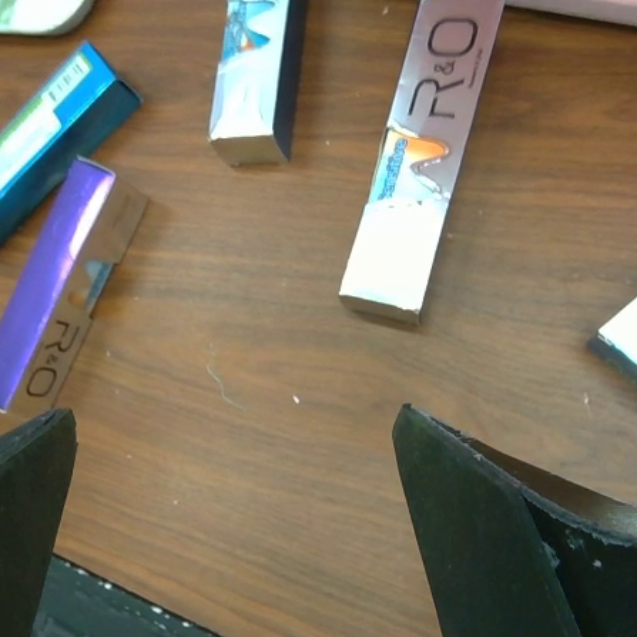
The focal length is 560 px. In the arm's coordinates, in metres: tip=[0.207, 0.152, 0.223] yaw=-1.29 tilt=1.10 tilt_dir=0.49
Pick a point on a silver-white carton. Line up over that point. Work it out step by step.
Silver-white carton: at (426, 157)
Going straight down, the gripper lands at: (371, 438)
Error right in the picture ≈ 0.046 m
Error up in the picture ≈ 0.154 m
Picture right, in the arm's axes = (cos(yaw), sin(yaw)) = (cos(-1.29), sin(-1.29)) = (0.277, -0.961)
Picture up, in the arm's axes = (-sin(yaw), cos(yaw)) = (0.961, 0.277)
Move = error right × picture right + error up × picture up = 0.046 × (0.277, -0.961) + 0.154 × (0.961, 0.277) = (0.161, -0.002) m
New position = tip + move = (0.207, 0.152) + (0.161, -0.002) = (0.368, 0.150) m
Distance to move = √(0.161² + (-0.002)²) = 0.161 m
Lined up before moving (within 0.02 m)? 0.161 ≥ 0.02, so no
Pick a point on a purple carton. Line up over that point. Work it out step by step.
Purple carton: at (47, 285)
Going straight down, the gripper lands at: (371, 438)
Error right in the picture ≈ -0.211 m
Error up in the picture ≈ 0.108 m
Picture right, in the arm's axes = (cos(yaw), sin(yaw)) = (cos(-1.29), sin(-1.29)) = (0.277, -0.961)
Picture up, in the arm's axes = (-sin(yaw), cos(yaw)) = (0.961, 0.277)
Move = error right × picture right + error up × picture up = -0.211 × (0.277, -0.961) + 0.108 × (0.961, 0.277) = (0.045, 0.233) m
New position = tip + move = (0.207, 0.152) + (0.045, 0.233) = (0.252, 0.385) m
Distance to move = √(0.045² + 0.233²) = 0.237 m
Lined up before moving (within 0.02 m)? 0.237 ≥ 0.02, so no
